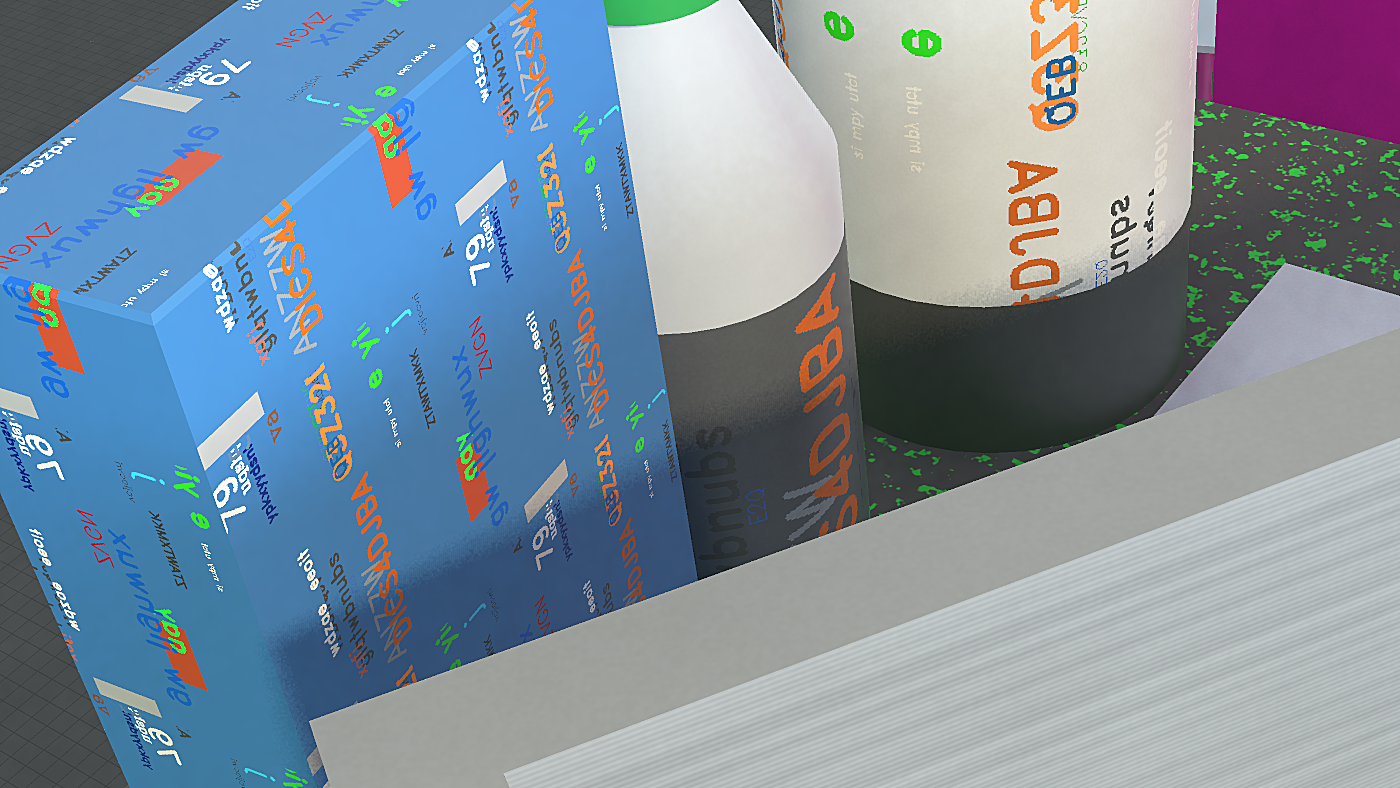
Guess how far the spot at pixel [969, 127] is from the lens. [centimetres]
Answer: 39.7 centimeters
Guess how far the spot at pixel [866, 372] is from the lens. [centimetres]
Answer: 45.1 centimeters
Guess how far the spot at pixel [552, 175] is from the lens. [centimetres]
Answer: 27.1 centimeters
Guess how far the spot at pixel [755, 364] is from the lens. [centimetres]
Answer: 34.5 centimeters
Guess how far the spot at pixel [8, 159] is from the lens. [centimetres]
Answer: 250.6 centimeters
Guess how far the spot at pixel [527, 696] is from the lens. [centimetres]
Answer: 17.1 centimeters
Please report the distance between the lens and the spot at pixel [789, 260]. [centimetres]
Answer: 33.8 centimeters
